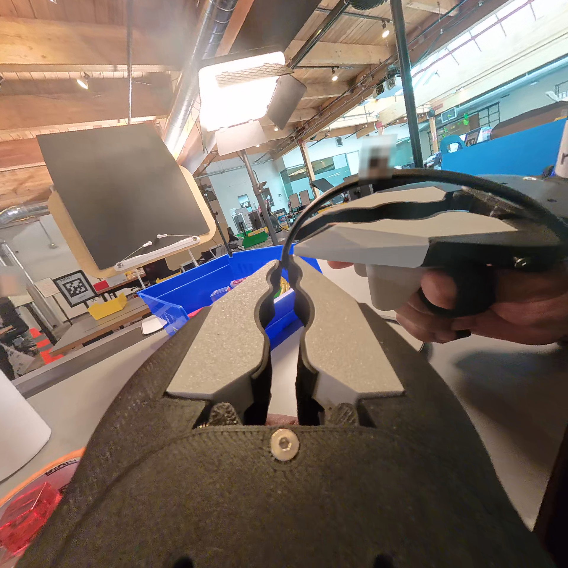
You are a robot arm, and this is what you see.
Say the depth of the spot at pixel (87, 70).
A. 2.8 ft
B. 4.1 ft
C. 6.0 ft
D. 8.7 ft
D.
Guess how far the spot at pixel (43, 109) is from the lens.
A. 19.2 ft
B. 10.6 ft
B.
Tell me the distance between the camera and the spot at pixel (280, 330).
A. 1.9 ft
B. 3.1 ft
C. 1.1 ft
D. 5.0 ft
C.
Distance between the spot at pixel (87, 70) and the spot at pixel (51, 90) please
A. 3.7 ft
B. 1.8 ft
A.
